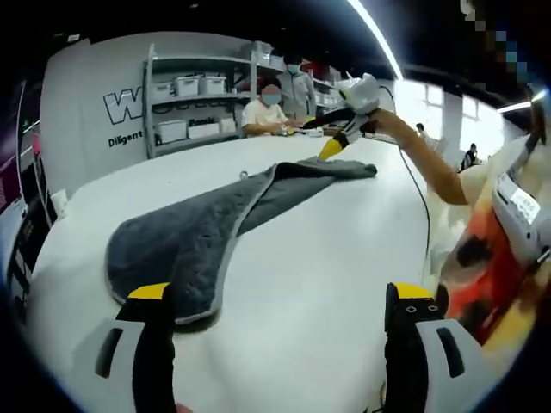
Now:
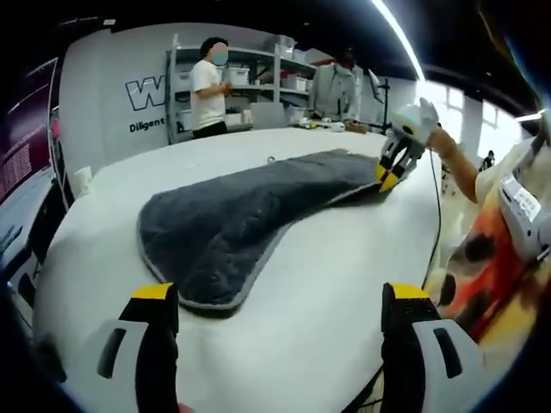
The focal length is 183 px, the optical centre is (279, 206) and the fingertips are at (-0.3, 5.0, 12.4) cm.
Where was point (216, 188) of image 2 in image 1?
[183, 212]
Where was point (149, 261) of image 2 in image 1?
[116, 295]
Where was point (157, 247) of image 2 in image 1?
[125, 280]
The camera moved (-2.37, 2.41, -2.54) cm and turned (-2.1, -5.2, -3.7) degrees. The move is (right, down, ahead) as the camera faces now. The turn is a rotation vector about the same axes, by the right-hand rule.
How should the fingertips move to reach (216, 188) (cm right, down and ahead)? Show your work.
Same point in image 1: (183, 212)
Lens distortion: too large to triangulate
Depth by eye ≈ 34.4 cm
Right of the camera ≈ -12.3 cm
Down from the camera ≈ -3.5 cm
Offset = (right, down, depth) − fingertips = (-12.3, -3.5, 34.4) − (-0.3, 5.0, 12.4) = (-12.0, -8.5, 22.0) cm
Between the fingers? no
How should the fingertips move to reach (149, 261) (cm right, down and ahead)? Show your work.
Same point in image 1: (116, 295)
Lens distortion: too large to triangulate
Depth by eye ≈ 17.1 cm
Right of the camera ≈ -15.6 cm
Down from the camera ≈ 6.7 cm
Offset = (right, down, depth) − fingertips = (-15.6, 6.7, 17.1) − (-0.3, 5.0, 12.4) = (-15.3, 1.7, 4.7) cm
Between the fingers? no
